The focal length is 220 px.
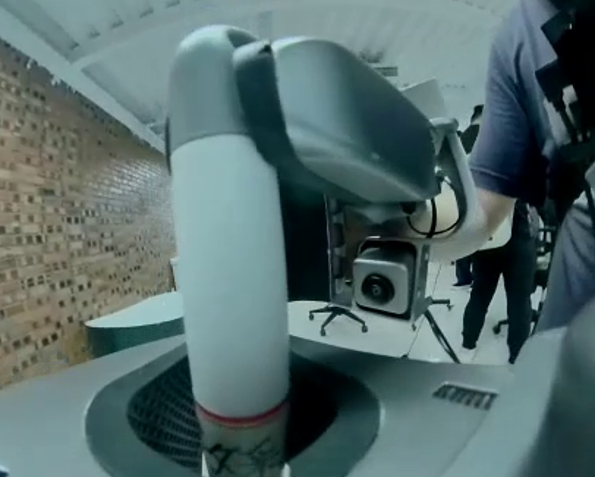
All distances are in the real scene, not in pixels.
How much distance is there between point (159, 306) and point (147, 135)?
6.960ft

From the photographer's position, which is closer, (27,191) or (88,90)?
(27,191)

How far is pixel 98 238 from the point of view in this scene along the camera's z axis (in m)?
1.240

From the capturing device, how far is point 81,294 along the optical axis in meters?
0.996

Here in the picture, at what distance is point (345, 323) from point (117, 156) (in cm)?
284.1

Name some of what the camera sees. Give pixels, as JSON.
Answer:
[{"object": "fat white pole", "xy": [230, 286]}]

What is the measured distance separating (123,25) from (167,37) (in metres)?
0.412

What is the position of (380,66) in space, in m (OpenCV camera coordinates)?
(1.133, -1.981, 2.298)

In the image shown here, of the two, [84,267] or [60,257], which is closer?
[60,257]

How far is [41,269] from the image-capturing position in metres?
0.691

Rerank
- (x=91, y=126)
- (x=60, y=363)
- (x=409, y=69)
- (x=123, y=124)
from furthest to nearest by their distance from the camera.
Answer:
(x=409, y=69)
(x=123, y=124)
(x=91, y=126)
(x=60, y=363)

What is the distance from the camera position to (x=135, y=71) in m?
1.431

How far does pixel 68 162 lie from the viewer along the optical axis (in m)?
0.916

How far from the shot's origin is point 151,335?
106.0 cm

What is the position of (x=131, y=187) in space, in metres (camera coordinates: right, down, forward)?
(-1.667, -0.514, 1.787)

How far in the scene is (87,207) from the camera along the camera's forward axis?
1124 millimetres

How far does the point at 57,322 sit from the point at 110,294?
0.564m

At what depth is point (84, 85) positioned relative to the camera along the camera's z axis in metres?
0.998
